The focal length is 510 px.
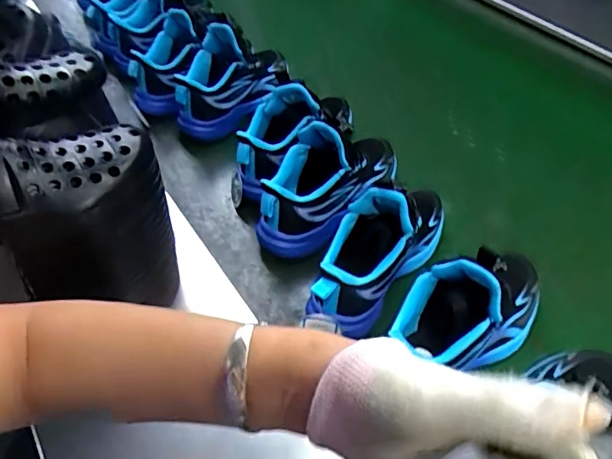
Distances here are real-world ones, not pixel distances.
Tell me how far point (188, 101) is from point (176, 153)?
81mm

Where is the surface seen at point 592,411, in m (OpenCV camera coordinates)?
(0.090, 0.058, 0.167)

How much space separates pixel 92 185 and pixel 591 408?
38.7cm

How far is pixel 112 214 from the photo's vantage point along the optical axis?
0.435 metres

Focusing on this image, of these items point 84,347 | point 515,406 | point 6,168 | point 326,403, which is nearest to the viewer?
point 515,406

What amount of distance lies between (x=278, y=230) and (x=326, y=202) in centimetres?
6.6

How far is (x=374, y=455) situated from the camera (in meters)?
0.233

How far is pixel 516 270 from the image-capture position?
0.558m

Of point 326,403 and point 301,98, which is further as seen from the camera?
point 301,98

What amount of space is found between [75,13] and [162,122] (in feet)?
1.877

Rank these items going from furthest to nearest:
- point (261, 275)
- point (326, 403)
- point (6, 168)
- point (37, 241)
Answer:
point (261, 275) → point (37, 241) → point (6, 168) → point (326, 403)

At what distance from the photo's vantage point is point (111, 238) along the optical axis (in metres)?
0.455

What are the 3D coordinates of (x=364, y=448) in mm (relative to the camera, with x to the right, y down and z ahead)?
(26, 98, 233)

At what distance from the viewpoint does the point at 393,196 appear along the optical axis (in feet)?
1.654

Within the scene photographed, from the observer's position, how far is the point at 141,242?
46.6 centimetres

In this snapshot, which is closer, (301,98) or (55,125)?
(55,125)

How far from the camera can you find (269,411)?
0.871 ft

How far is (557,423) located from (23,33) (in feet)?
1.839

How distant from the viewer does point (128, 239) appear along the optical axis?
459mm

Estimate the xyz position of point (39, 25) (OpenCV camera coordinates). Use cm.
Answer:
(-27.6, -21.1, 52.2)

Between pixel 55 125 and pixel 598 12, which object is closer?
pixel 55 125

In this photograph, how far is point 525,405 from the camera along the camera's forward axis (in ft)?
0.581

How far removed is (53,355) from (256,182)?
413 mm
